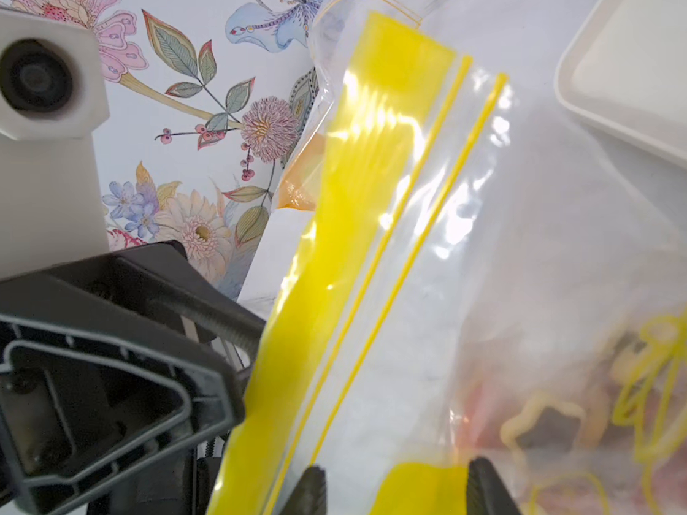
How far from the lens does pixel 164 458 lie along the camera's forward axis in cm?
11.7

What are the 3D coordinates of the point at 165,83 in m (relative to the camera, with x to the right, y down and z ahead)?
(-0.228, -0.213, 0.573)

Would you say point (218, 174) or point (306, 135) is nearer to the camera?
point (306, 135)

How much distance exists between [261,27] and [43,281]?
0.558m

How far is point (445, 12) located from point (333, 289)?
1.286 ft

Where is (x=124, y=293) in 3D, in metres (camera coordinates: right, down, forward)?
(-0.076, 0.012, 0.155)

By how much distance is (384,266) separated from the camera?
9.4cm

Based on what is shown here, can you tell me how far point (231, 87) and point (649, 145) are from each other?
0.542 metres

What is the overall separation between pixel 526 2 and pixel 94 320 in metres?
0.349

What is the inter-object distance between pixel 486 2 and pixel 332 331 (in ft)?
1.175

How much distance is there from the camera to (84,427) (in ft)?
0.420

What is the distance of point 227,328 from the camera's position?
0.126 metres

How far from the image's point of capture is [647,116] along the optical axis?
20.7cm

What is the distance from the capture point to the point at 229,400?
0.329ft

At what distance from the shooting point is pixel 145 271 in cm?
14.9

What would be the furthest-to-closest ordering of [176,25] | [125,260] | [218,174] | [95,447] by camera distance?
[218,174], [176,25], [125,260], [95,447]

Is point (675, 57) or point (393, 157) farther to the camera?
point (675, 57)

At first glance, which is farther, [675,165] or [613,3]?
[613,3]

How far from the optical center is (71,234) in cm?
15.7

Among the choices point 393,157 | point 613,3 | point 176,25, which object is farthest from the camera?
point 176,25

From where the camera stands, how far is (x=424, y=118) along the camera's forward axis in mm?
81

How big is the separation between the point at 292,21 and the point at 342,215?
0.608m

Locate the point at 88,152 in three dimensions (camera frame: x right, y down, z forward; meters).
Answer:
(-0.087, -0.034, 0.154)
